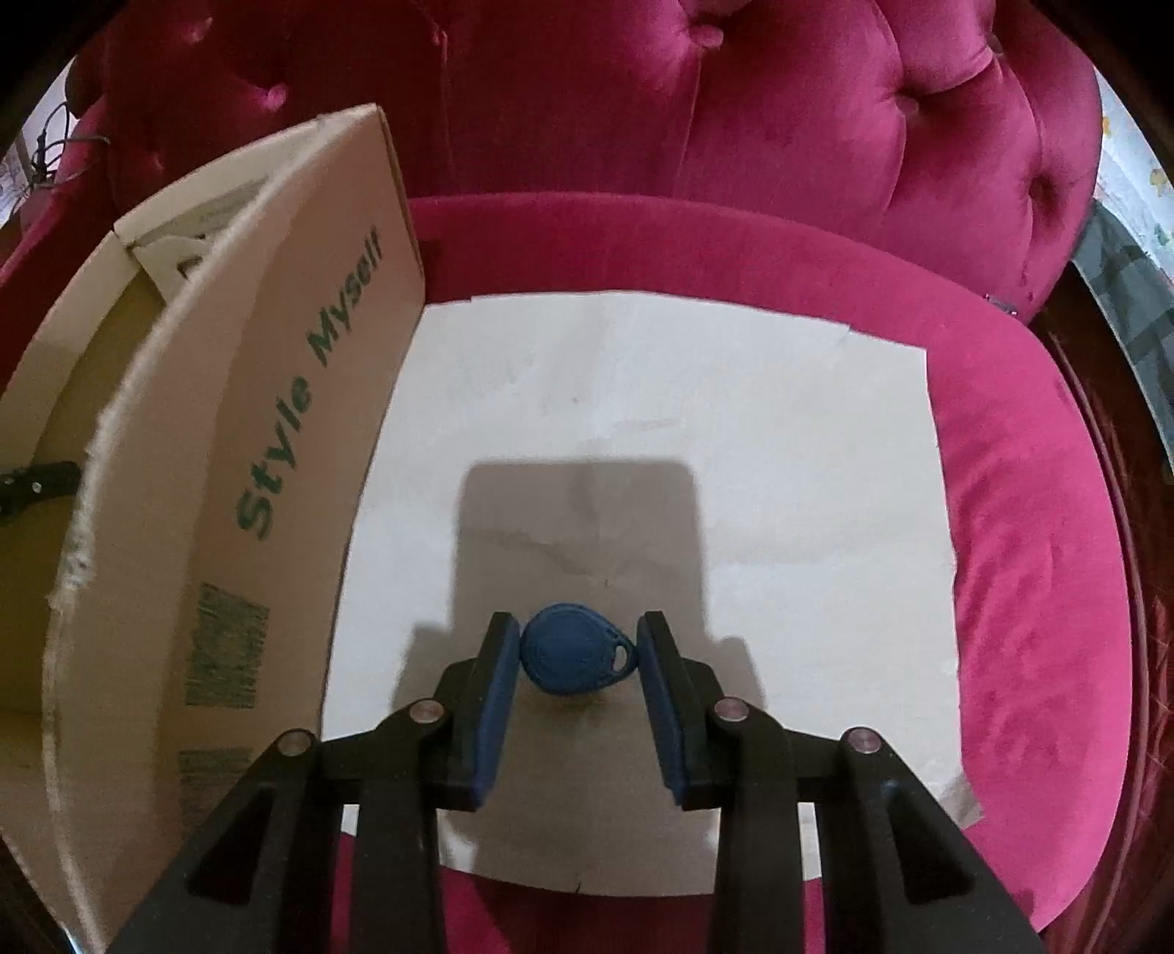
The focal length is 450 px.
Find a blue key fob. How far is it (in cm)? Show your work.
Pixel: (572, 657)
Edges: (578, 604), (578, 696)
Span in the image = 696 - 604 = 92 px
Real span ~ 2.6 cm
Distance from the camera = focal length * real span / span in the image = 450 * 2.6 / 92 = 12.7 cm
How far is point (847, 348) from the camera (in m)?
0.197
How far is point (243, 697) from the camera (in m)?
0.092
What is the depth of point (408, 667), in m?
0.147
